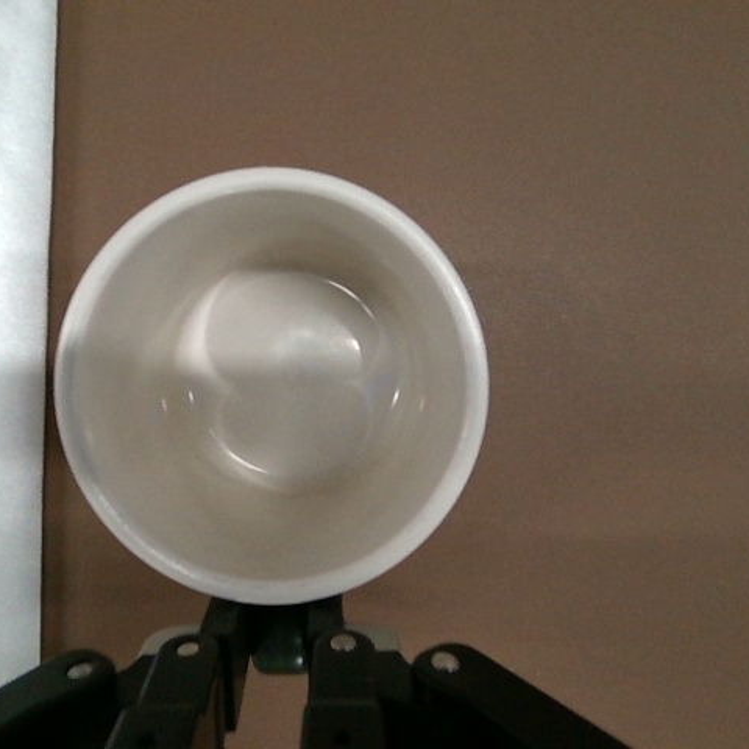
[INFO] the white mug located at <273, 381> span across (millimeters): 95
